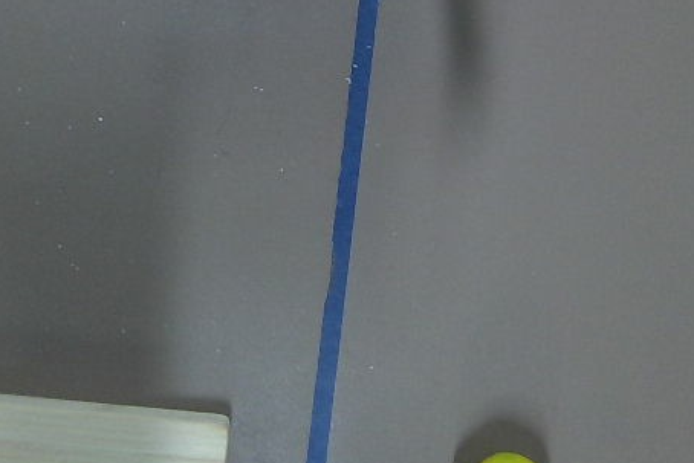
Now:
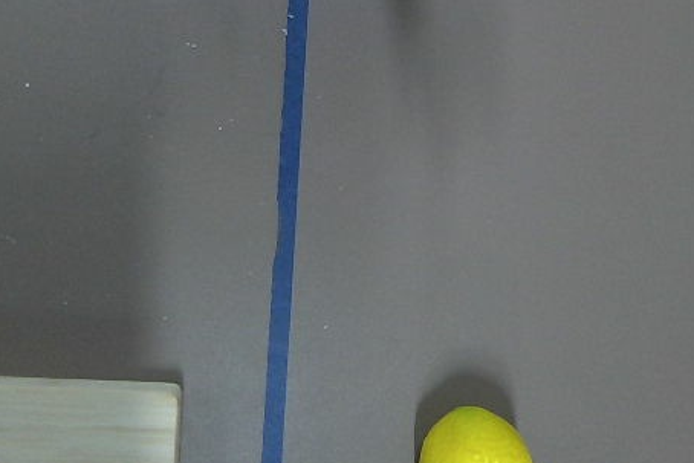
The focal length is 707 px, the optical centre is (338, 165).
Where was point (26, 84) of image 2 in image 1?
[99, 119]
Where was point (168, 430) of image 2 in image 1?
[218, 460]
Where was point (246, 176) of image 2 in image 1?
[304, 217]
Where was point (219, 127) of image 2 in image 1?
[280, 169]
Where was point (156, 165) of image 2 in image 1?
[218, 202]
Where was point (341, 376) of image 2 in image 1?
[384, 416]
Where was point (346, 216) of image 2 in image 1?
[397, 260]
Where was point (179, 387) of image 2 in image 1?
[228, 418]
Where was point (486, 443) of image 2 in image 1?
out of view
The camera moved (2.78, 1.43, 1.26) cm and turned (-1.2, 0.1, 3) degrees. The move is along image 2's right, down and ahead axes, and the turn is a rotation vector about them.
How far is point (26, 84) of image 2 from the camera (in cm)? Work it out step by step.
Match in image 1: (99, 119)
Lens distortion: small
With the camera's turn undone = (99, 119) rotated by (1.2, -0.1, -3) degrees = (95, 117)
Parallax in x = 95 − 26 = 69 px
Pixels from centre = 95 − 338 = -243 px
Depth = (focal length × move right − pixels from centre × move ahead) ÷ parallax = (707 × 2.78 − (-243) × 1.26) ÷ 69 = (1965.46 − (-306.18)) ÷ 69 = 2271.64 ÷ 69 = 32.9 cm
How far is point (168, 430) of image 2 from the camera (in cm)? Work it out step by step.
Match in image 1: (218, 460)
Lens distortion: small
With the camera's turn undone = (218, 460) rotated by (1.2, -0.1, -3) degrees = (233, 449)
Parallax in x = 233 − 168 = 65 px
Pixels from centre = 233 − 338 = -105 px
Depth = (focal length × move right − pixels from centre × move ahead) ÷ parallax = (707 × 2.78 − (-105) × 1.26) ÷ 65 = (1965.46 − (-132.3)) ÷ 65 = 2097.76 ÷ 65 = 32.3 cm
